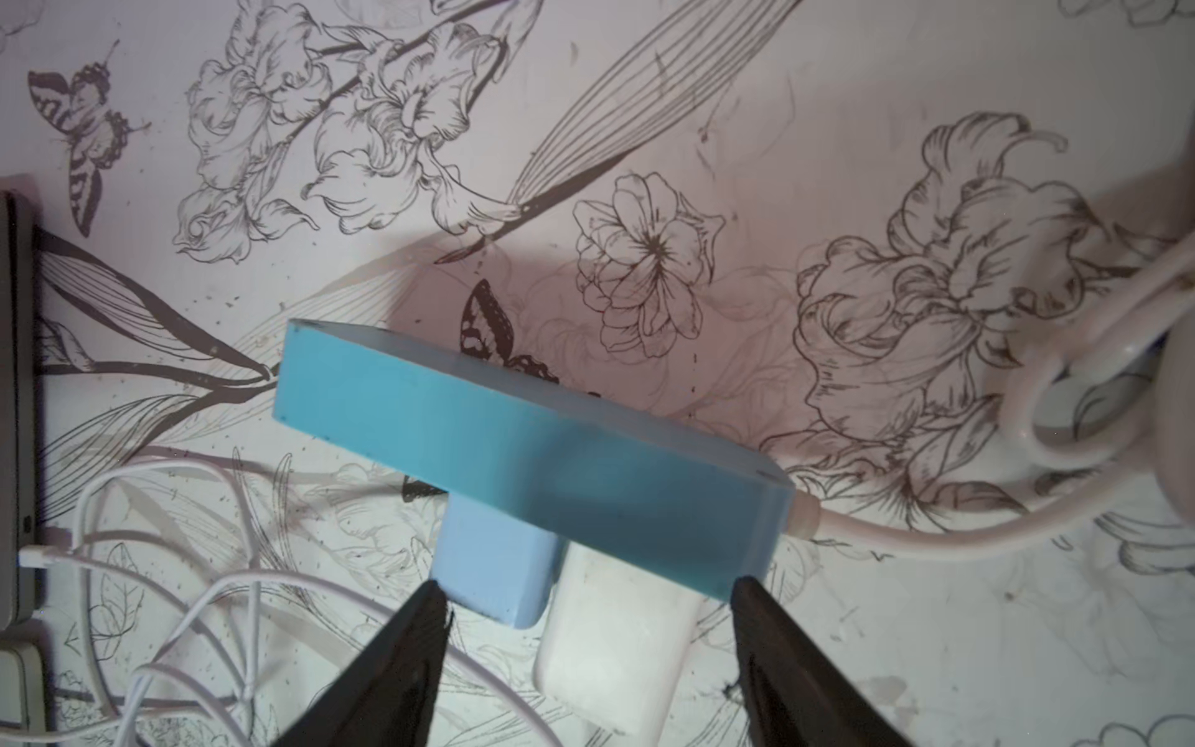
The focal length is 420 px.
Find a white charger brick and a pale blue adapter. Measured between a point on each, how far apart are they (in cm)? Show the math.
White charger brick: pixel (615, 652), depth ≈ 13.5 cm
Pale blue adapter: pixel (492, 568), depth ≈ 14.3 cm
Difference across the image ≈ 4.6 cm
Depth difference = 14.3 - 13.5 = 0.8 cm
Total distance = √(difference across the image² + depth difference²) = √(4.6² + 0.8²) = 4.7 cm
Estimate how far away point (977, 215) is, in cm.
13.5
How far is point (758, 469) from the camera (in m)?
0.117
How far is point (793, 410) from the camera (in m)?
0.146
